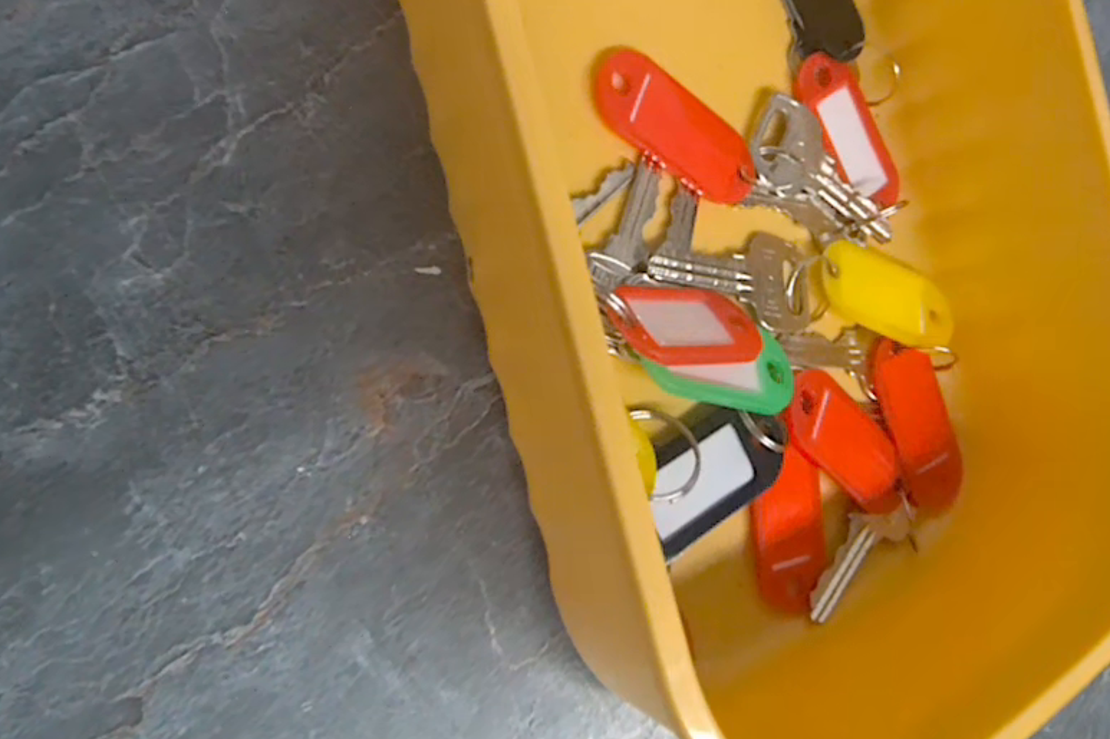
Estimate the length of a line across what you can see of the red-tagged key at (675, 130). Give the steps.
Physical size ≈ 5.1 cm
Endpoints: (597, 64), (749, 193)
Size in the image = √((749 - 597)² + (193 - 64)²) = 199 px
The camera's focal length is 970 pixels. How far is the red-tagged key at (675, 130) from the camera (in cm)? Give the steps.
Distance from the camera = focal length × physical size / size in the image = 970 × 5.1 / 199 = 24.9 cm
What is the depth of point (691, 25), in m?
0.254
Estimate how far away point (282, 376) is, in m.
0.190
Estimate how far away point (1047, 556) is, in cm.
24.5
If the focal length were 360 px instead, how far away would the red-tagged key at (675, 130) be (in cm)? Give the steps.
Distance from the camera = focal length × physical size / size in the image = 360 × 5.1 / 199 = 9.2 cm
